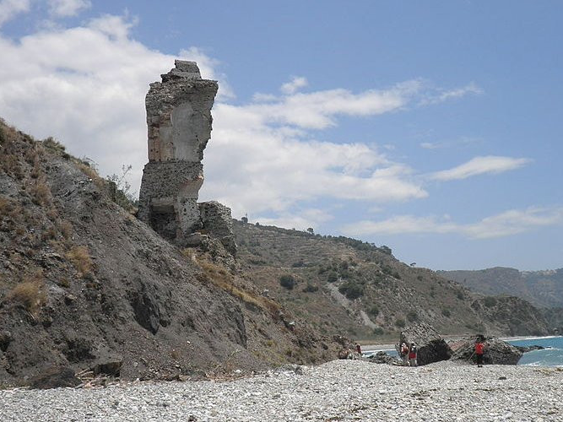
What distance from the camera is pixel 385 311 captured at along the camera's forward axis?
79.5 metres

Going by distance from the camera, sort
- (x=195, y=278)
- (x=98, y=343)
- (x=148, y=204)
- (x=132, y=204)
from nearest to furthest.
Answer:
(x=98, y=343) < (x=195, y=278) < (x=148, y=204) < (x=132, y=204)

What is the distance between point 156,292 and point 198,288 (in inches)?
126

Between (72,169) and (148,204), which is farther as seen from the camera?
(148,204)

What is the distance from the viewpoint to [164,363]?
1596 centimetres

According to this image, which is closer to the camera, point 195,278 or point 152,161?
point 195,278

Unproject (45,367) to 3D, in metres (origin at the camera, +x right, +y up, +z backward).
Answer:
(-4.60, -3.05, -13.31)

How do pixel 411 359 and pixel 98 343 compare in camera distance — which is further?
pixel 411 359

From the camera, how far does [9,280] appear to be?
14.6 metres

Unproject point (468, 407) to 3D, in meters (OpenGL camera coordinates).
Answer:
(3.65, -3.84, -13.22)

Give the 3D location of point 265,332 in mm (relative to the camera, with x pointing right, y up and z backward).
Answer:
(-557, -4214, -23656)

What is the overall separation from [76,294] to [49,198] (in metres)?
3.48

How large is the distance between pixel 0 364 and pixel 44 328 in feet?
4.90

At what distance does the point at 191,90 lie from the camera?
26.6m

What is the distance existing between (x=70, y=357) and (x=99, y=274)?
2.97 meters

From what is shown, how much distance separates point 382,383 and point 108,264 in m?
7.54

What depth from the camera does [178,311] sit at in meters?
18.9

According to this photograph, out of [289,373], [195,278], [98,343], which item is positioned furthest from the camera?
[195,278]

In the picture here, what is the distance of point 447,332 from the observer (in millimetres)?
78580

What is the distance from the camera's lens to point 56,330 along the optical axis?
14406 millimetres

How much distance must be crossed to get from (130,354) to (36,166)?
6486mm

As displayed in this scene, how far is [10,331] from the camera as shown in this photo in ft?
44.3

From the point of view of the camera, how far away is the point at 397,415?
38.3ft
